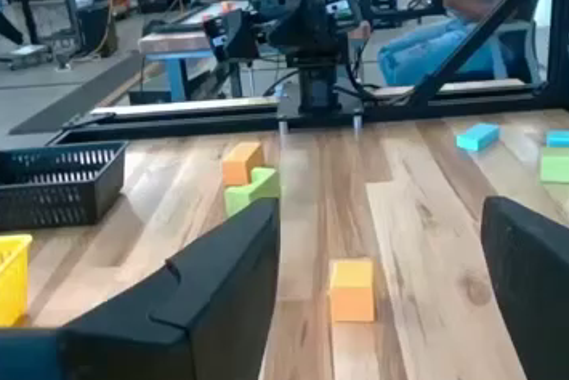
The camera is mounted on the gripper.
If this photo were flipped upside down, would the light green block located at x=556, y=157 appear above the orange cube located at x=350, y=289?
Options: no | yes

no

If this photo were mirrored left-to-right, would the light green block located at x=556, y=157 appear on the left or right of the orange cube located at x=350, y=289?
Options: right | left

left

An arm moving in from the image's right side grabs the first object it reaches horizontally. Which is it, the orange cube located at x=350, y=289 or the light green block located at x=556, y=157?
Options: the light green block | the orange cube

the light green block

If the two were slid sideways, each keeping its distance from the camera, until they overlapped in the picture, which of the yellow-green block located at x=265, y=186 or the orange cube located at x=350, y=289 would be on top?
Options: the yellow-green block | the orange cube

the orange cube

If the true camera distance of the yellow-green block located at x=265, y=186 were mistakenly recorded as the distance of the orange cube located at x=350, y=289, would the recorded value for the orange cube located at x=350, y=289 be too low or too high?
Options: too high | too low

too high

